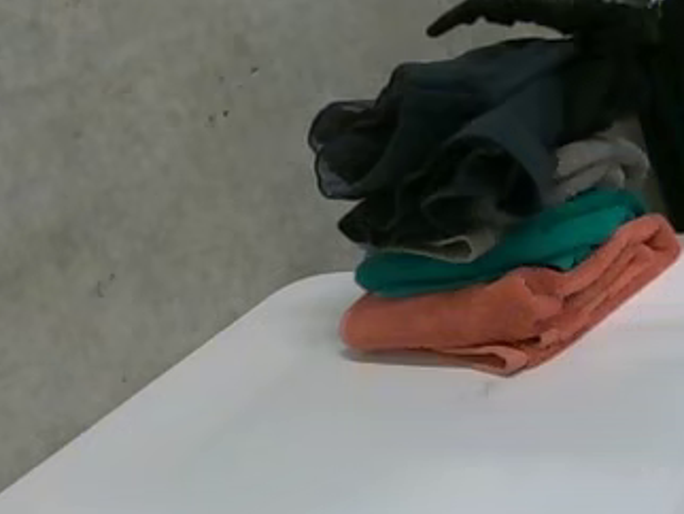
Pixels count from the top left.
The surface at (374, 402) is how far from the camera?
It's roughly 0.611 m from the lens.
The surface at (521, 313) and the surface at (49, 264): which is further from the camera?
Probably the surface at (49, 264).
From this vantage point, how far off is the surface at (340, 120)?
Roughly 0.658 m.
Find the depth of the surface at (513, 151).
Maybe 0.503 m.
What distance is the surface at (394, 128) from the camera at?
I'd estimate 0.598 m.
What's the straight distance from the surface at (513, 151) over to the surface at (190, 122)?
Approximately 0.481 m.
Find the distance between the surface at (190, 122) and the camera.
Its depth is about 0.895 m.
